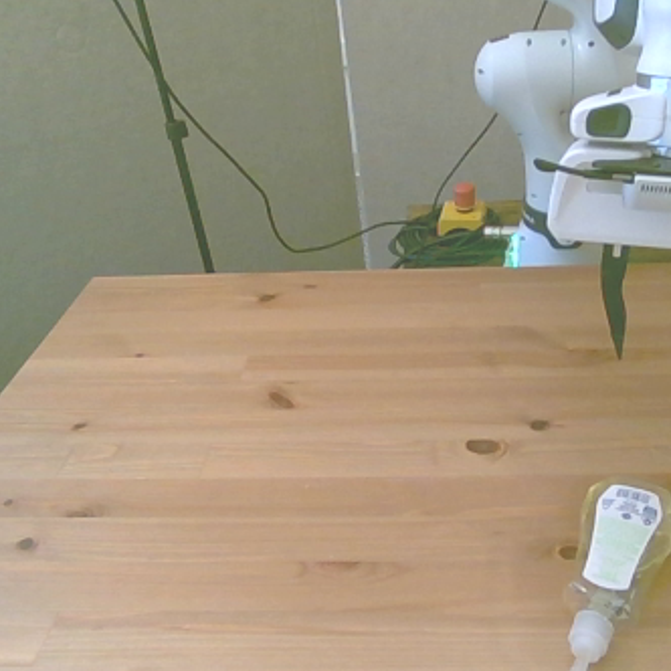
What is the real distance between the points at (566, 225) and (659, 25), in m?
0.153
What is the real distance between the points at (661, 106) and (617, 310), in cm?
16.4
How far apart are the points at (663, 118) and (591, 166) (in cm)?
6.5
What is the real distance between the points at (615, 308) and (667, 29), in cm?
20.8
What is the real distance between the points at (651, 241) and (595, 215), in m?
0.046
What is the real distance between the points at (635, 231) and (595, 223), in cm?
3.0
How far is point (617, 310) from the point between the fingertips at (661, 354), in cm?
5.6
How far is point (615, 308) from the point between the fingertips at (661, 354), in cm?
5.8
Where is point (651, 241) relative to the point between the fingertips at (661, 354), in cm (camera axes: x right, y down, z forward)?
-2.1, -8.6, -5.1
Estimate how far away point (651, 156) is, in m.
0.571
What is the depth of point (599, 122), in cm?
55.5
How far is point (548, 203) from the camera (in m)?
0.598
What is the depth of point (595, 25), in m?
0.610
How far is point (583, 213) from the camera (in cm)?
59.7
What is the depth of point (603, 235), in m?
0.600
